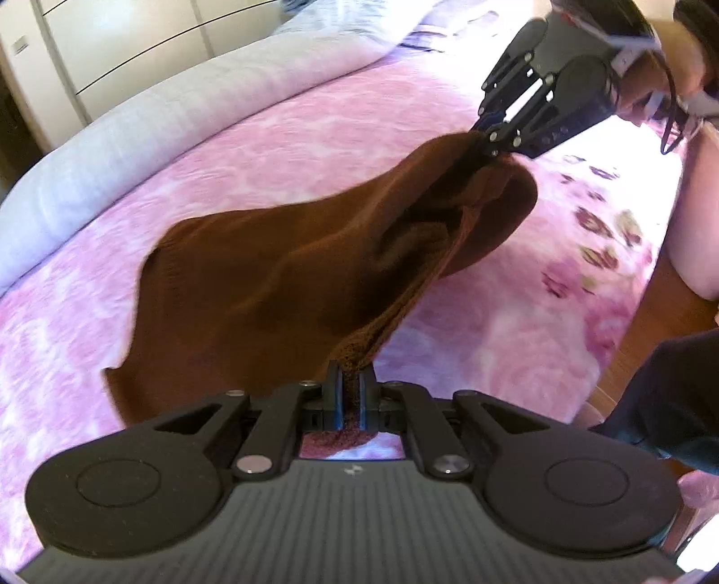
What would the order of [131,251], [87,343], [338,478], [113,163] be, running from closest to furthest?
[338,478]
[87,343]
[131,251]
[113,163]

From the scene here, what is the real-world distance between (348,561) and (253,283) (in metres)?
0.32

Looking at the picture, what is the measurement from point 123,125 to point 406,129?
2.092 ft

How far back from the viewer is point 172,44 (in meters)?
1.35

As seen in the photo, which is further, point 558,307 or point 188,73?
point 188,73

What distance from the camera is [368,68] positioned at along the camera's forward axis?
787mm

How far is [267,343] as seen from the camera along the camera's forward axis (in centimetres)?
28.8

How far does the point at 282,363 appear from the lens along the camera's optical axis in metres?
0.27

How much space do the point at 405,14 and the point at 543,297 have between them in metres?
0.93

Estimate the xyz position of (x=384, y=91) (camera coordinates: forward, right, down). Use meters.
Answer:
(0.663, 0.077, -0.441)

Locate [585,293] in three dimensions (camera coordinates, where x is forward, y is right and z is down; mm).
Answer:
(278, 240, 8)

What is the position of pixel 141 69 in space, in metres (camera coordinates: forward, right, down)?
(1.343, -1.217, -1.257)

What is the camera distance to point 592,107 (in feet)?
0.40

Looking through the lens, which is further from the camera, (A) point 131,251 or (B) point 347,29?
(B) point 347,29

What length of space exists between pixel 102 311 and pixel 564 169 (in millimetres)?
713

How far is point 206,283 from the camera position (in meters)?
0.35

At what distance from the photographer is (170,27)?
1264 millimetres

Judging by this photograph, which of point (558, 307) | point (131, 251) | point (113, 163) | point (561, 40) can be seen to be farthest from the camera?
point (113, 163)

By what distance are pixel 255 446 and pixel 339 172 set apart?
1.526 ft

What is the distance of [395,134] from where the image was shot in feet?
1.73

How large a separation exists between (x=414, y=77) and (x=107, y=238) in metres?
0.78

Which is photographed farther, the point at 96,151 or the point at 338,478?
the point at 96,151

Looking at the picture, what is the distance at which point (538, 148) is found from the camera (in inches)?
6.45
